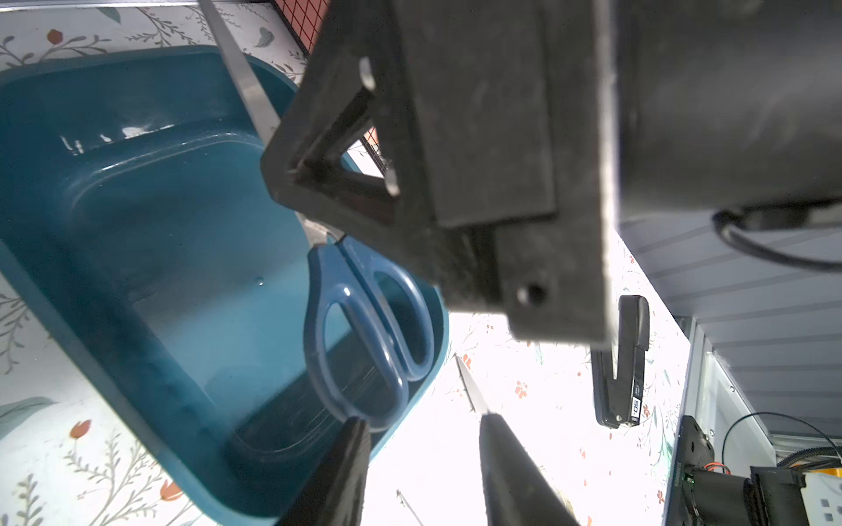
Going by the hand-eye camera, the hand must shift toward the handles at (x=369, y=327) up.
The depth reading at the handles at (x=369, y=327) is 5 in.
